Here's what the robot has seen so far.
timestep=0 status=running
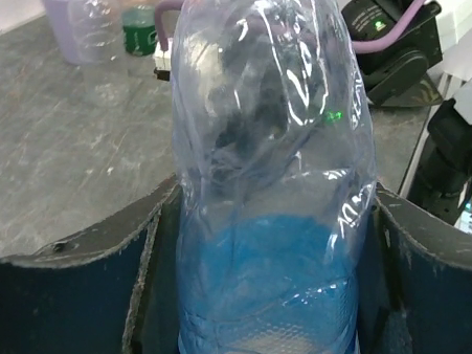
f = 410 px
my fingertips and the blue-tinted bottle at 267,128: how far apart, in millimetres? 72
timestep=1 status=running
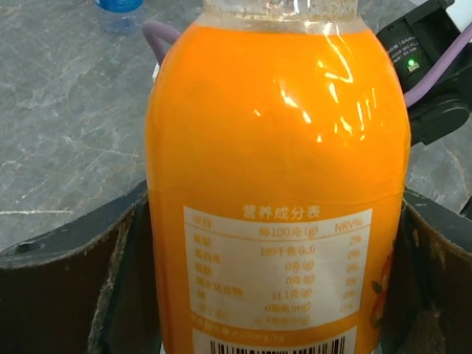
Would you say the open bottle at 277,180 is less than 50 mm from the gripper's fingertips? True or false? False.
